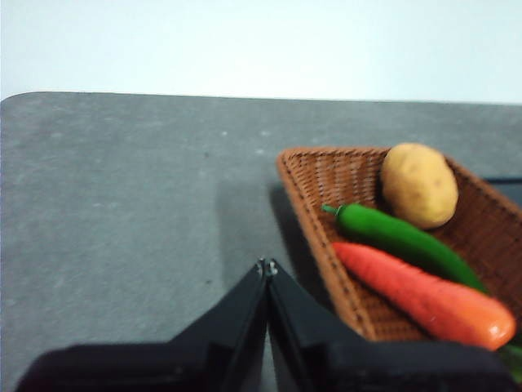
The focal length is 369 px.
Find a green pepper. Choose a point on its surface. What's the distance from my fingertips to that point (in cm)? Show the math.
Where the fingertips would meet: pixel (267, 271), depth ≈ 13.3 cm
Green pepper: pixel (401, 242), depth ≈ 31.1 cm
Forward = object depth - fingertip depth = 31.1 - 13.3 = 17.8 cm
Right of the fingertips ≈ 11.2 cm
Down from the fingertips ≈ 1.1 cm
Distance = √(forward² + right² + down²) = √(17.8² + 11.2² + 1.1²) = 21.1 cm
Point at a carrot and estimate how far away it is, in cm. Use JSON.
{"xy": [424, 297], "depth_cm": 24.9}
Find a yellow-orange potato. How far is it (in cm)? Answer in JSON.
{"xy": [419, 185], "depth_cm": 34.3}
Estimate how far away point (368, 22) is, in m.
0.710
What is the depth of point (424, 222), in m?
0.346
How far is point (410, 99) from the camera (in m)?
0.816
